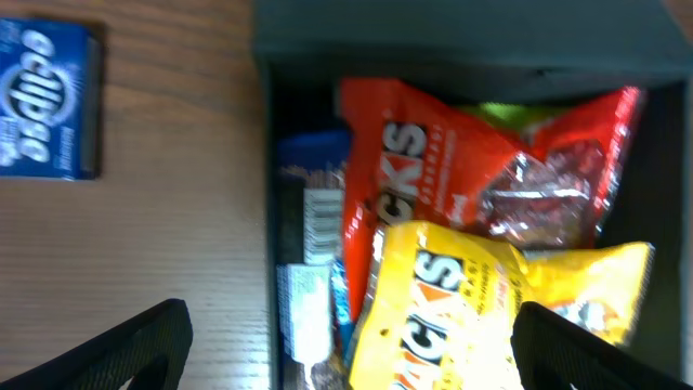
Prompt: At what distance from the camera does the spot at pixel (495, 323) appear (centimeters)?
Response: 15.2

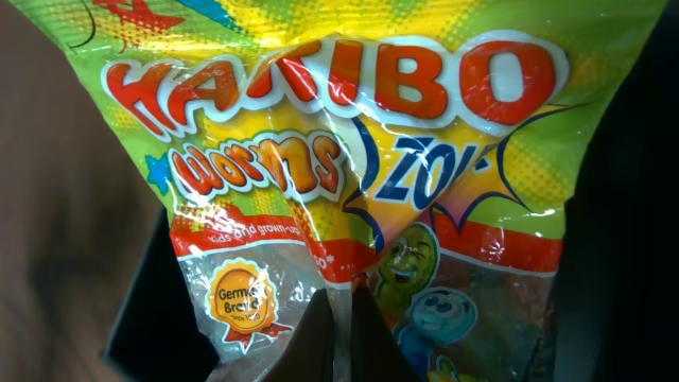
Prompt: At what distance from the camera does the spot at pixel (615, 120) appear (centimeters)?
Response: 16.1

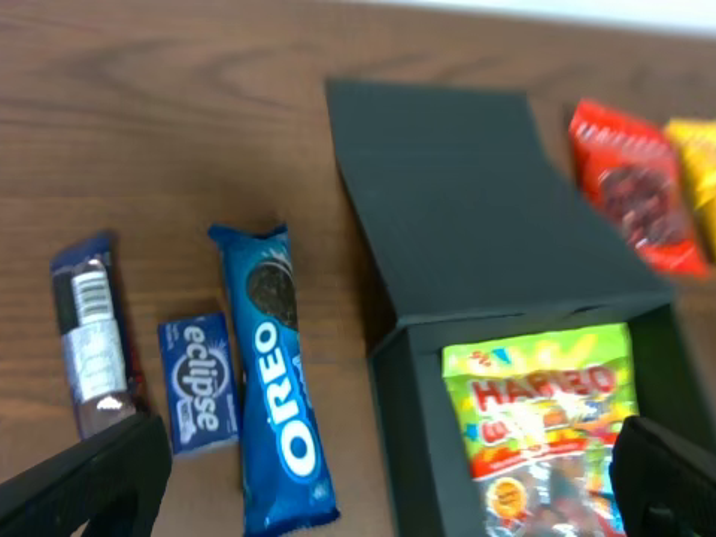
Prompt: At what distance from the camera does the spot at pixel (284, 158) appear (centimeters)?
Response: 38.1

